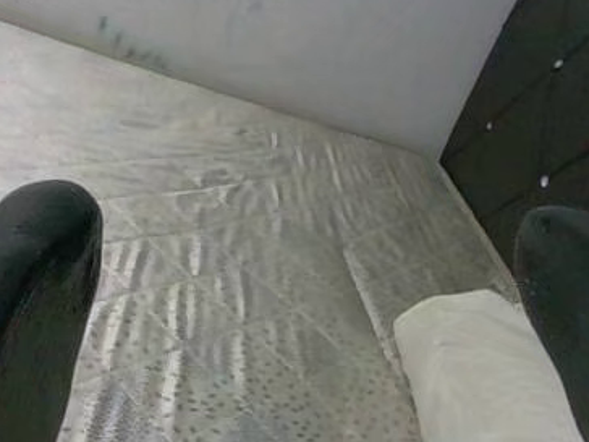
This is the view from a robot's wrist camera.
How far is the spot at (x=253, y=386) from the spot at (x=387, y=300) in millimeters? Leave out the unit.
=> 316
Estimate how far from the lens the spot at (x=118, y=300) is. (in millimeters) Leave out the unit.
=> 741
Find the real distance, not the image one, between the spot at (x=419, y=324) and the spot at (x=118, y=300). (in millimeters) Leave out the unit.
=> 364
